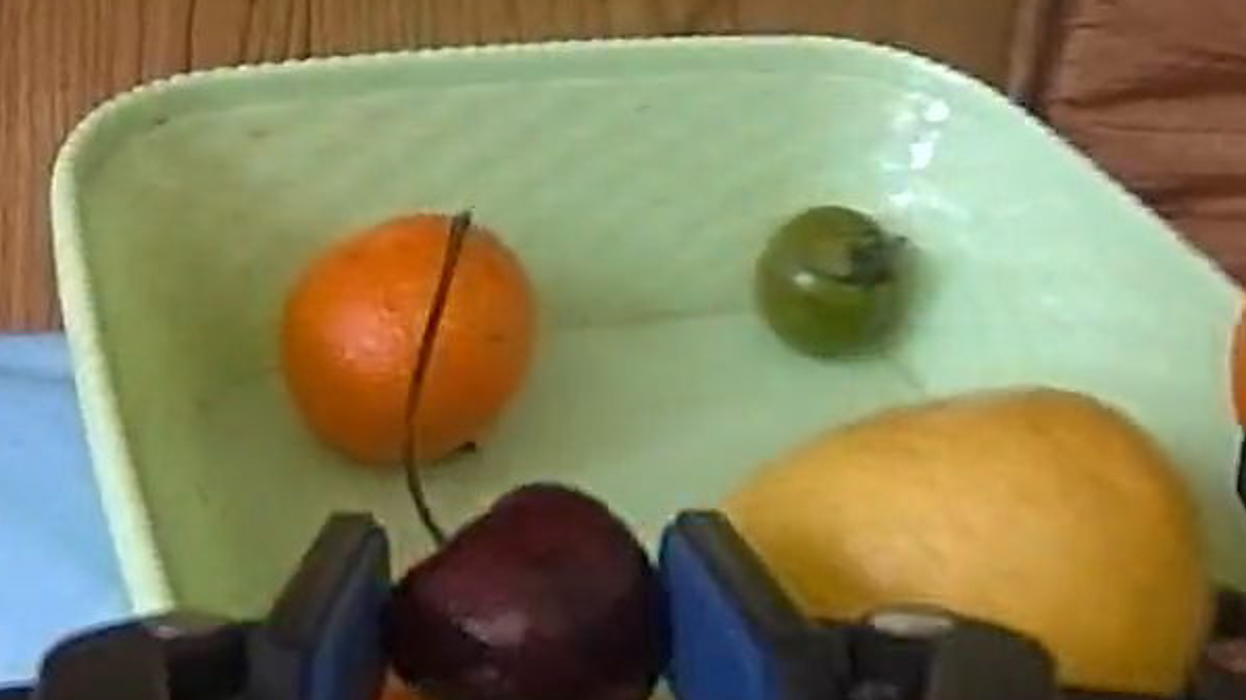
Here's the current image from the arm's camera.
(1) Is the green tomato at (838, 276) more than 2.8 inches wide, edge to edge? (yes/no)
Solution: No
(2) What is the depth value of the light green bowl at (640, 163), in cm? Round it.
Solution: 28
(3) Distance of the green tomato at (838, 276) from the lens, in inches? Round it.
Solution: 11
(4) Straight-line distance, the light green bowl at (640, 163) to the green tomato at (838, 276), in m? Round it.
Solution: 0.04
